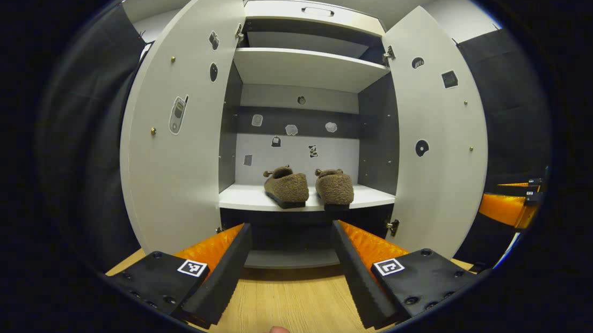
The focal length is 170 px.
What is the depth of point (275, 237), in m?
0.590
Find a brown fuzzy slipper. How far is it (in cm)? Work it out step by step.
Location: (333, 185)
Opposite edges: (316, 189), (353, 189)
Size in the image = 353 − 316 = 37 px
Physical size ≈ 8.5 cm
Depth = focal length × physical size / size in the image = 170 × 8.5 / 37 = 39.1 cm
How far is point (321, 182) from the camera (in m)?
0.385
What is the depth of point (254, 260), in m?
0.434
